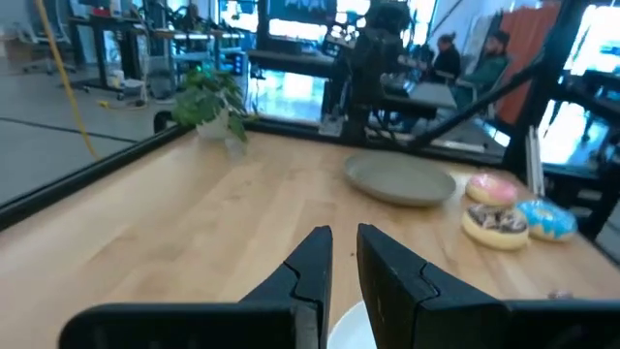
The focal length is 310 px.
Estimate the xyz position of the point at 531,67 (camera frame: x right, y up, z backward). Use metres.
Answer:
(0.441, 0.222, -0.625)

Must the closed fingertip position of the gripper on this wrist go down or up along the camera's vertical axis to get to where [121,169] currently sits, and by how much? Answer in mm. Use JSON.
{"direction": "up", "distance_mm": 32}

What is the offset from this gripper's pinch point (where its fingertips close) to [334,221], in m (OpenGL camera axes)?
(0.019, -0.039, -0.306)

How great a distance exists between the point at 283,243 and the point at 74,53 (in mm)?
4735

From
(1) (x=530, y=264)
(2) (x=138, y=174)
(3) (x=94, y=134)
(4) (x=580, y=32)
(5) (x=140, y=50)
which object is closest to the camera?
(1) (x=530, y=264)

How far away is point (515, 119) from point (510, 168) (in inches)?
4.17

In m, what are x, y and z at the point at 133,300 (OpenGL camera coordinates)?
(-0.153, -0.105, -0.265)

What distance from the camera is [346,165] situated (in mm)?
559

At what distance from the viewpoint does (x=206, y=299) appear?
27.5 cm

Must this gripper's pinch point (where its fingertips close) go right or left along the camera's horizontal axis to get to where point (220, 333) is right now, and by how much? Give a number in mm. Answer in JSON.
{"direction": "left", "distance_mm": 20}

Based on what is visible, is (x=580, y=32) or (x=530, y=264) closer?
(x=530, y=264)

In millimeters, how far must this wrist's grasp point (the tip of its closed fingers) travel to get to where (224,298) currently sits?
210

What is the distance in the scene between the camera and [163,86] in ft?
12.712

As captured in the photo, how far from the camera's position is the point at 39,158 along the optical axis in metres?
2.215

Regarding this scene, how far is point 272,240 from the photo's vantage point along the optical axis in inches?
14.26

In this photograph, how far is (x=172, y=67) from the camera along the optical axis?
12.578ft

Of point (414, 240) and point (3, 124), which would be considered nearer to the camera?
point (414, 240)

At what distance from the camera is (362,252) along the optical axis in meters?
0.094

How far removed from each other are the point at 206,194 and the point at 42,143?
2820 mm

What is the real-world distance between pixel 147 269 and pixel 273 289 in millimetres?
290

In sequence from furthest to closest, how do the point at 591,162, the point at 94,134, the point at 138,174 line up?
1. the point at 94,134
2. the point at 591,162
3. the point at 138,174

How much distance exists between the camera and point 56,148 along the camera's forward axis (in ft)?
7.802

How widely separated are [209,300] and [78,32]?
474.5 cm

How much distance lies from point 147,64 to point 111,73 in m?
0.464

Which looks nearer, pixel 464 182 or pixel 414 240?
pixel 414 240

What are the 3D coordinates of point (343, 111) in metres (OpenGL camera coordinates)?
(0.071, 0.150, -0.718)

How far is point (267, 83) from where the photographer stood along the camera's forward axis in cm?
123.7
